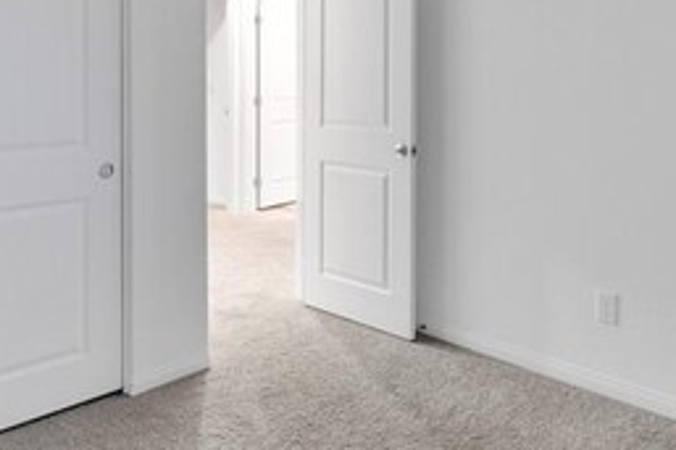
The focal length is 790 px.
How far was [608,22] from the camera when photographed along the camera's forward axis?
3.04m

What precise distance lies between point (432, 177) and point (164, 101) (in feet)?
4.46

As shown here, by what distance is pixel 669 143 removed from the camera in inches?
115

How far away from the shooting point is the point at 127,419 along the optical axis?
122 inches

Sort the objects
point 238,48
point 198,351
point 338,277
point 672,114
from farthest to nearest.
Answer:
1. point 238,48
2. point 338,277
3. point 198,351
4. point 672,114

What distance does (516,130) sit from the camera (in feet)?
11.3

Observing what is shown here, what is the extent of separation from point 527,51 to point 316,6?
125 centimetres

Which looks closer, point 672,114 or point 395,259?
point 672,114

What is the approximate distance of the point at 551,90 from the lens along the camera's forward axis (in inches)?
129

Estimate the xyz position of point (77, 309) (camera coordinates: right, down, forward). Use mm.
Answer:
(-990, 301, 3158)

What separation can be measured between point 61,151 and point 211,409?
1.13 m

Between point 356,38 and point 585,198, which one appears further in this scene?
point 356,38

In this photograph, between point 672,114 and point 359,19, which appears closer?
point 672,114

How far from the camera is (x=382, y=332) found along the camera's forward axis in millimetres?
4018

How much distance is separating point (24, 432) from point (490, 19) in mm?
2485

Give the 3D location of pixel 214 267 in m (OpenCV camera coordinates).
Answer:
(-0.80, 0.25, 5.34)

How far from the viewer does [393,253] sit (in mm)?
3912

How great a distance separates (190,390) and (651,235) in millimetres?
1922

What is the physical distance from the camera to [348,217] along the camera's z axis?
412cm

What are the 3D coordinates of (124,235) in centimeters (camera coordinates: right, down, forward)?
(-84, 2, 322)

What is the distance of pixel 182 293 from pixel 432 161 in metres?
1.32

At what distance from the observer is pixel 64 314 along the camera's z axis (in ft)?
10.2

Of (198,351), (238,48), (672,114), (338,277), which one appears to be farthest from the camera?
(238,48)
